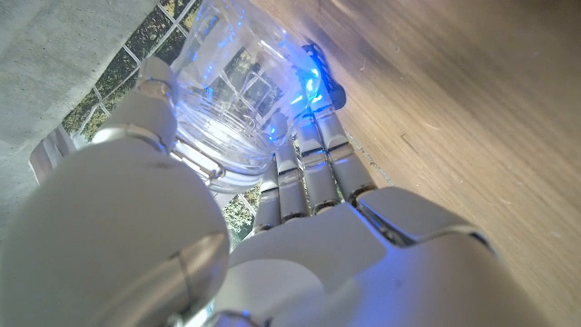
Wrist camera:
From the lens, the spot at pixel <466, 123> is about 13cm away.
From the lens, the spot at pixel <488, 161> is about 13cm away.
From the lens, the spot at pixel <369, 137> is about 27cm away.
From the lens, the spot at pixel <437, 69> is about 12cm away.
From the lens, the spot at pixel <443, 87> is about 12cm away.
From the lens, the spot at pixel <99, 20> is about 69cm away.
